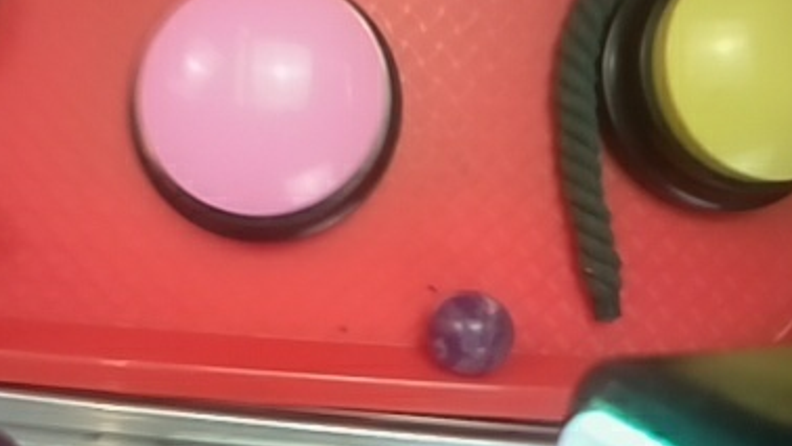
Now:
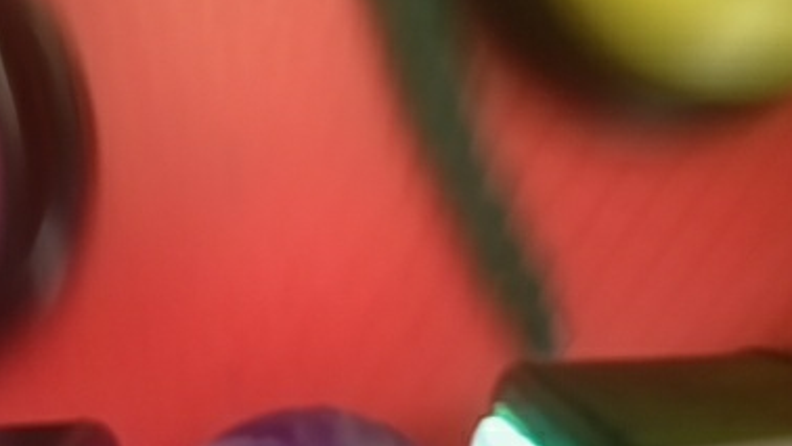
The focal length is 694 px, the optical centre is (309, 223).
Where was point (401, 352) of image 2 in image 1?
[526, 297]
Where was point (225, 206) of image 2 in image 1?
[449, 197]
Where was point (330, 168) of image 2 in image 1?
[508, 189]
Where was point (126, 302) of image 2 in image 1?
[385, 237]
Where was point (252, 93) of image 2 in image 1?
[476, 141]
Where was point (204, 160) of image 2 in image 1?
[444, 171]
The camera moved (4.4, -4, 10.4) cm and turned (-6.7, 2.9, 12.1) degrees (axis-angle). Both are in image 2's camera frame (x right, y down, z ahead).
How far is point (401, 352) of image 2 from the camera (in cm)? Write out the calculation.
In image 1: (526, 297)
Lens distortion: small
With the camera's turn undone = (526, 297) rotated by (6.7, -2.9, -12.1) degrees = (490, 173)
Disparity in y = 173 - 352 = -179 px
Pixels from centre = 173 - 223 = -50 px
Depth = (focal length * move down - pixels from centre * move ahead) / disparity = (694 * (-4) - (-50) * 10.4) / (-179) = (-2776 - (-520)) / (-179) = -2256 / (-179) = 12.6 cm
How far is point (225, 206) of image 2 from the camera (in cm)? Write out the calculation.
In image 1: (449, 197)
Lens distortion: small
With the camera's turn undone = (449, 197) rotated by (6.7, -2.9, -12.1) degrees = (398, 91)
Disparity in x = 398 - 225 = 173 px
Pixels from centre = 398 - 309 = 89 px
Depth = (focal length * move right - pixels from centre * move ahead) / disparity = (694 * 4.4 - 89 * 10.4) / 173 = (3053.6 - 925.6) / 173 = 2128 / 173 = 12.3 cm
